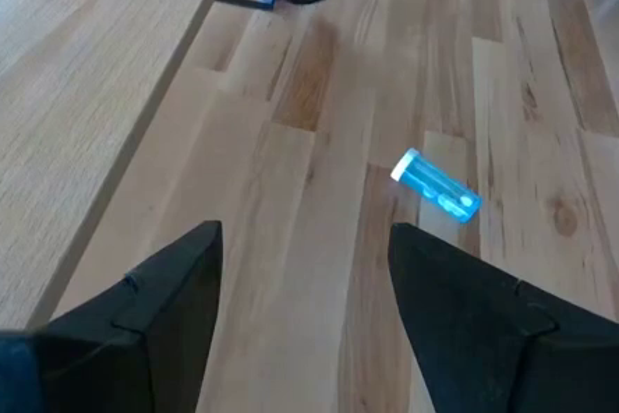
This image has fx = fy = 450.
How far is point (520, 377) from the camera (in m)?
0.061
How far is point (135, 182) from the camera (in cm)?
32.9
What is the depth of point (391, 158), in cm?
36.1
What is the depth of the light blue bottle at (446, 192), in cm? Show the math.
True size ≈ 6.4 cm
Opposite edges: (399, 161), (474, 211)
Size in the image = √((474 − 399)² + (211 − 161)²) = 90 px
Depth = focal length × true size ÷ size in the image = 450 × 6.4 ÷ 90 = 32.0 cm
